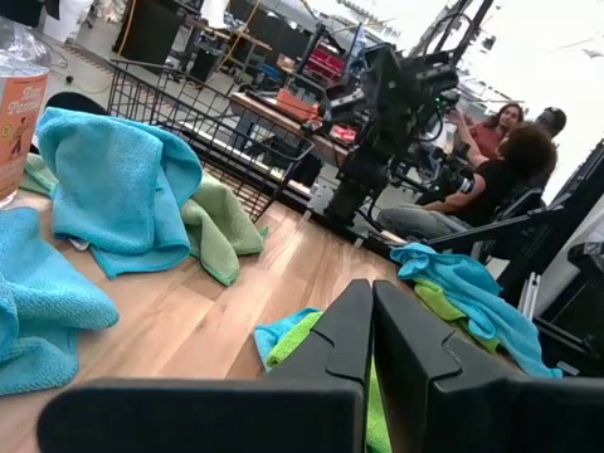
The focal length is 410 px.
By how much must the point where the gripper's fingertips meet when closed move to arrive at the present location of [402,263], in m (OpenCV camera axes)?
(0.161, 0.047, 0.615)

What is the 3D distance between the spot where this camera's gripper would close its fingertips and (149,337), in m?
0.275

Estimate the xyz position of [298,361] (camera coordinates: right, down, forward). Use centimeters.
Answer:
(0.0, 2.1, 6.4)

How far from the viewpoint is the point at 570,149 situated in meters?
3.788

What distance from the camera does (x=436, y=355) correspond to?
0.211 ft

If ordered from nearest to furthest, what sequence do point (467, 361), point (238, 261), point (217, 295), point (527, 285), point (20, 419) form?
1. point (467, 361)
2. point (20, 419)
3. point (217, 295)
4. point (238, 261)
5. point (527, 285)

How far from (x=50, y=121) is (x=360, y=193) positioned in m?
0.486

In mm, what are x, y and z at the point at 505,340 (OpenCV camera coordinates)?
(318, 178, 608)

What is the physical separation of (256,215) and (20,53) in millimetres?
375

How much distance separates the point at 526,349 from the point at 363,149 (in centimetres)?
42.3

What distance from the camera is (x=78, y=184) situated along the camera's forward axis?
1.378ft

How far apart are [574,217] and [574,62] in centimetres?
435.6

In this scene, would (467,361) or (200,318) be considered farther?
(200,318)

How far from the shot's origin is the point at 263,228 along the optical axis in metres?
0.620

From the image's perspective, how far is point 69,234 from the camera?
390 millimetres

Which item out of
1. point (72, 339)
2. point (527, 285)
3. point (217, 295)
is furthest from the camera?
point (527, 285)

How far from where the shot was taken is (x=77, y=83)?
3.675m

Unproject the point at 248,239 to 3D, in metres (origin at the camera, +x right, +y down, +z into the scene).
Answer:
(-0.066, 0.017, 0.525)

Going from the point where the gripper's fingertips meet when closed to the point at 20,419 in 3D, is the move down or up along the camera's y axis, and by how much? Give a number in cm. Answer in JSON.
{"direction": "down", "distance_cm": 8.8}

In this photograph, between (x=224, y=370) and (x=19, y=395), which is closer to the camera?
(x=19, y=395)

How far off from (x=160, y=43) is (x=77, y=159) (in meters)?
5.609

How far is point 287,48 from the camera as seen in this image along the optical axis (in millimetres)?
5028

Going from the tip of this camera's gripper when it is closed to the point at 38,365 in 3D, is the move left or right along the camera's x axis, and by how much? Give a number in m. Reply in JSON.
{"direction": "left", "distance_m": 0.180}

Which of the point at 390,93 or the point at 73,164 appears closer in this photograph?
the point at 73,164

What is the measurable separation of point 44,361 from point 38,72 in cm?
23.4

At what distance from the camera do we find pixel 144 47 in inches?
209.10

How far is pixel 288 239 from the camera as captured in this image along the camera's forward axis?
0.635 m
